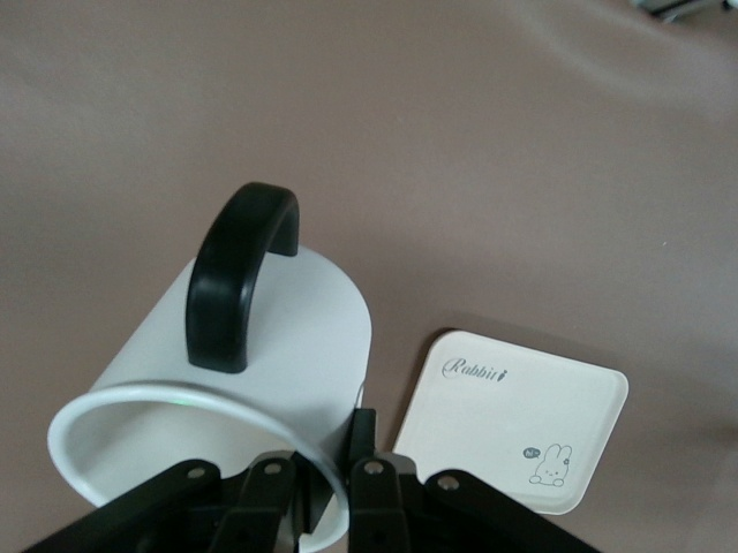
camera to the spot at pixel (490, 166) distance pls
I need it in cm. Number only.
48.8
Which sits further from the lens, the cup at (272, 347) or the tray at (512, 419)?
tray
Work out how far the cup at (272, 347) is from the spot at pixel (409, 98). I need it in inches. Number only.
15.3
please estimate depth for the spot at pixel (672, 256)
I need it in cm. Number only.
58.3
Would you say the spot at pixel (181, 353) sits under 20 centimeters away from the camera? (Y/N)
Y
